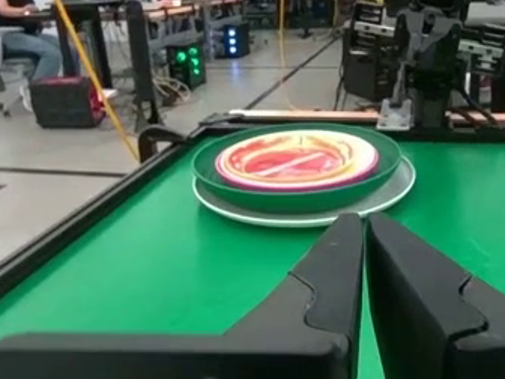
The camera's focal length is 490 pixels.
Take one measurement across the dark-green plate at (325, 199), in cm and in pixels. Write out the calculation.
True size ≈ 23.1 cm
Edges: (194, 168), (394, 168)
Size in pixels = 394 − 194 = 200 px
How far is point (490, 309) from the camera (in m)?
0.064
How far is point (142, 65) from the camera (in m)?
3.560
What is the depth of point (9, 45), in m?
3.988
